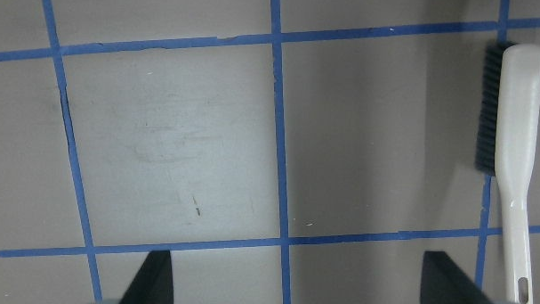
1. Shift needed to aim at the brush at (513, 67), excluding any forward motion? I need it in centimetres.
right: 21.7, up: 7.6
2. What is the remaining forward travel for the fingers to reach the brush at (513, 67)? I need it in centimetres. Digits only.
26.0
